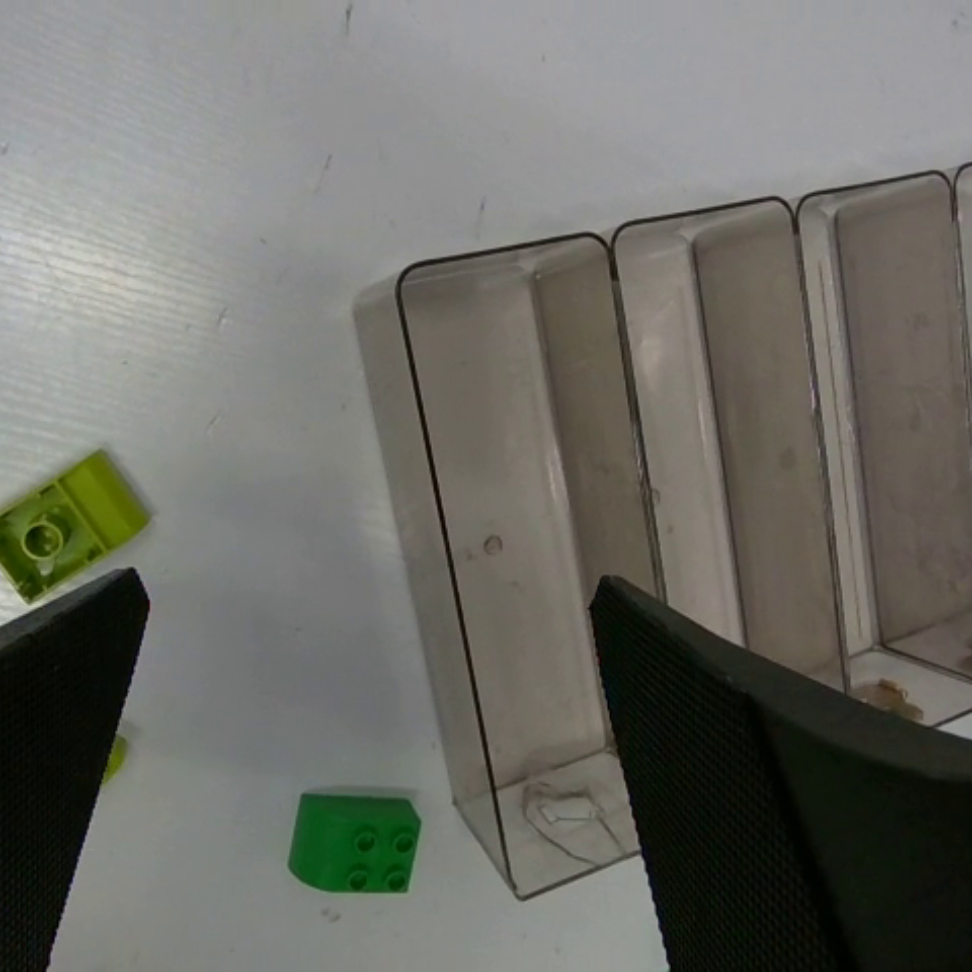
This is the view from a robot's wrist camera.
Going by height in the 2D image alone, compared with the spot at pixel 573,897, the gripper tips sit higher.
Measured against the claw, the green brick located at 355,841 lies left.
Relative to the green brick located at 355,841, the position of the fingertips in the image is higher.
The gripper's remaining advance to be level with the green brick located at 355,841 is 0.009 meters.
